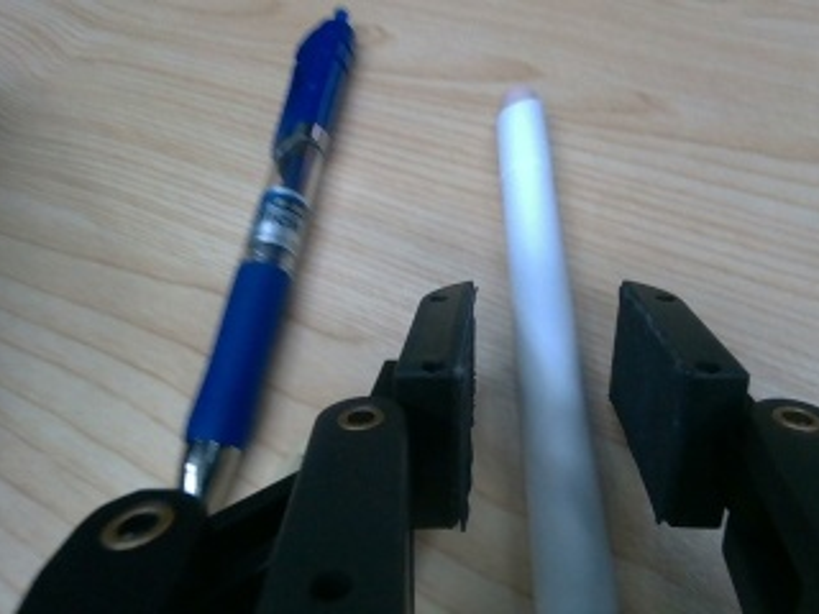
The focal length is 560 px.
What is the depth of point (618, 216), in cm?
13.3
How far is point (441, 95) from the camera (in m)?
0.16
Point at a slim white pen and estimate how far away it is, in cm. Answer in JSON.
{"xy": [569, 538], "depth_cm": 7.8}
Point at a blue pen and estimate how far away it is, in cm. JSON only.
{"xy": [221, 415], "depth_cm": 10.3}
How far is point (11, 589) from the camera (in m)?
0.10
